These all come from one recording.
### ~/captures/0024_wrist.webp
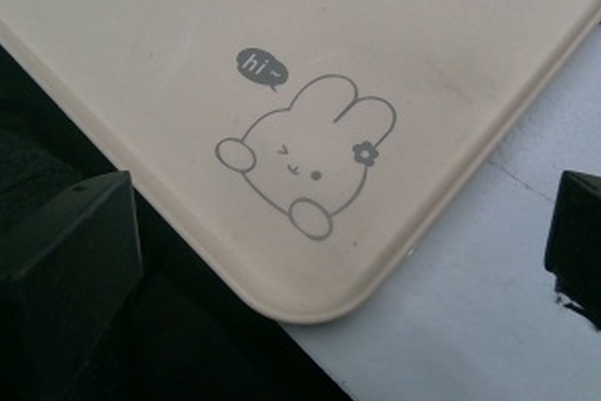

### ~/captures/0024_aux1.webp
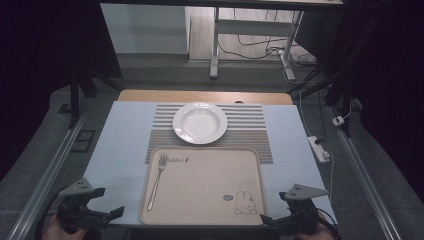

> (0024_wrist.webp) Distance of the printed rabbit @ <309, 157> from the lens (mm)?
It's roughly 197 millimeters from the lens.
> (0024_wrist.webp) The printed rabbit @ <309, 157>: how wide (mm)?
Around 67 millimeters, I'd say.
